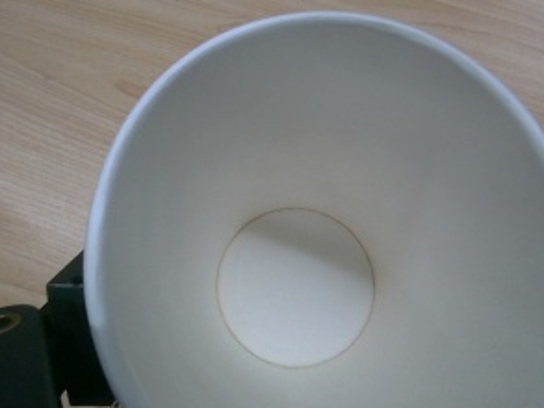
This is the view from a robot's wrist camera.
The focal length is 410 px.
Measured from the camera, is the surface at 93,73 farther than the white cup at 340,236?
yes
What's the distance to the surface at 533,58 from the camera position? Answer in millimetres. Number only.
217
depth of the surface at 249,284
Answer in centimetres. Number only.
14.1
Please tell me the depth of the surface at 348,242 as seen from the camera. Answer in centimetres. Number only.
14.6
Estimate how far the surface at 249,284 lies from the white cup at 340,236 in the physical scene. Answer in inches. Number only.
1.5
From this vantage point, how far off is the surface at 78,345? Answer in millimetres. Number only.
68
